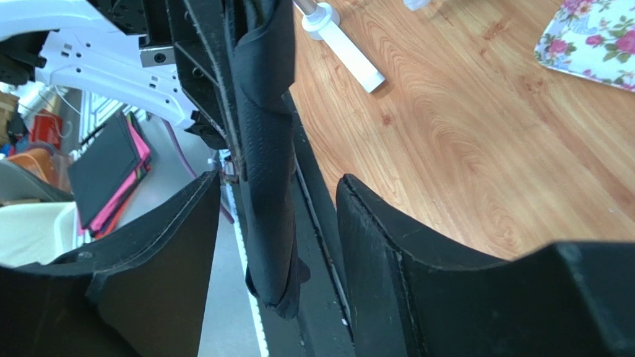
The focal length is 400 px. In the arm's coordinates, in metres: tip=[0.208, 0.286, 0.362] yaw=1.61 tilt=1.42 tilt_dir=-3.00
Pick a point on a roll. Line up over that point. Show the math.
Roll: at (268, 143)
Where the gripper would land: (479, 286)
Error right in the image ≈ 0.001 m
Error up in the image ≈ 0.011 m
Image right, in the arm's axes = (cos(yaw), sin(yaw)) = (cos(1.61), sin(1.61)) = (-0.039, 0.999)
Image up, in the arm's axes = (-sin(yaw), cos(yaw)) = (-0.999, -0.039)
Move = error right * image right + error up * image up = 0.001 * (-0.039, 0.999) + 0.011 * (-0.999, -0.039) = (-0.011, 0.001) m
New position = tip + move = (0.208, 0.286) + (-0.011, 0.001) = (0.197, 0.287) m
Distance to move = sqrt((-0.011)^2 + 0.001^2) = 0.011 m
Lined up before moving (within 0.02 m)? 0.011 < 0.02, so yes
